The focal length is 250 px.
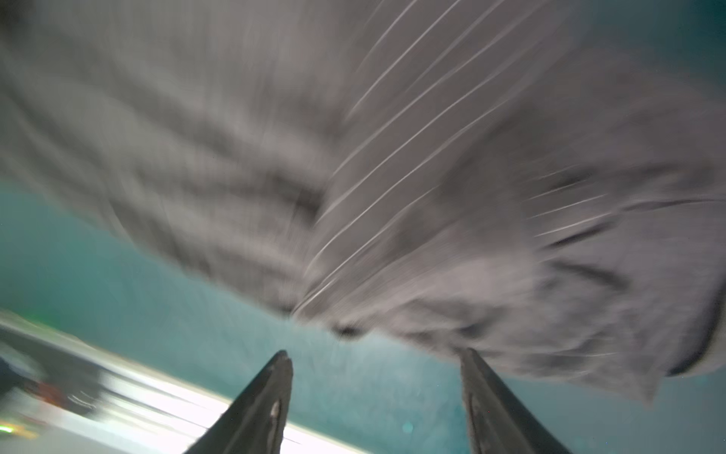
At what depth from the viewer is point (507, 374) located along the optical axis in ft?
0.746

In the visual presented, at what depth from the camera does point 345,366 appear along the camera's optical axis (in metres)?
0.252

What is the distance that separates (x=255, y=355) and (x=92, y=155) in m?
0.221

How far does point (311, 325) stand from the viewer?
241mm

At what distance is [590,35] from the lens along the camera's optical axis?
15.2 cm

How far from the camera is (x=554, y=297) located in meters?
0.190

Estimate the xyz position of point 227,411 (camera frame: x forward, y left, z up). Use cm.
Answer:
(6.4, 3.5, -4.5)

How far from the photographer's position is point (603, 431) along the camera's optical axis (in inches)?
9.35

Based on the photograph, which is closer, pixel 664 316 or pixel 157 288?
pixel 664 316

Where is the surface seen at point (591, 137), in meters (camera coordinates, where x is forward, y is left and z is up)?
(0.161, -0.142, 0.049)

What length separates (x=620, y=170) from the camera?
0.162 meters

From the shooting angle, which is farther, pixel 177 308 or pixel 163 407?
pixel 163 407

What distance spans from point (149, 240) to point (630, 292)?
0.401 metres

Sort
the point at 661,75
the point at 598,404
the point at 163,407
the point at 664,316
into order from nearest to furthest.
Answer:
1. the point at 661,75
2. the point at 664,316
3. the point at 598,404
4. the point at 163,407

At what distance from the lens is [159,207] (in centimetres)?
22.3

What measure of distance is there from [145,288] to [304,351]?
16.9 centimetres

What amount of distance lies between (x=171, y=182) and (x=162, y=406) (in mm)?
261
